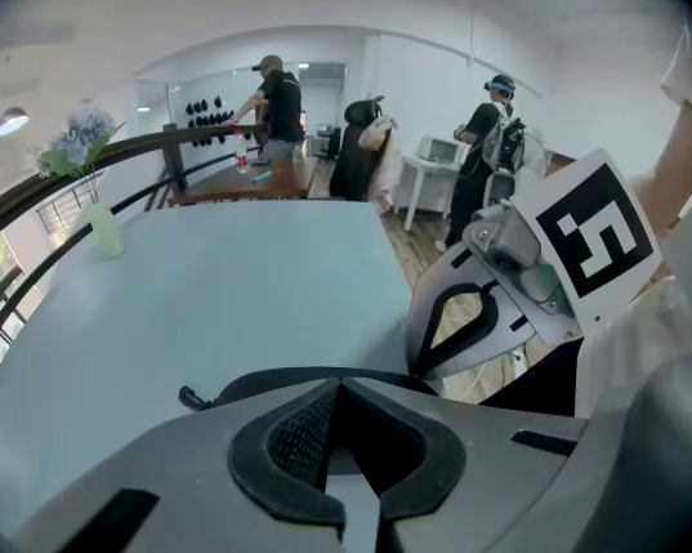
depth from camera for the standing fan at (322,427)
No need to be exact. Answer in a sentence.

There isn't a standing fan in this view.

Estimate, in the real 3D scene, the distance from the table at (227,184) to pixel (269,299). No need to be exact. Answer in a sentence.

It comes to 30 in.

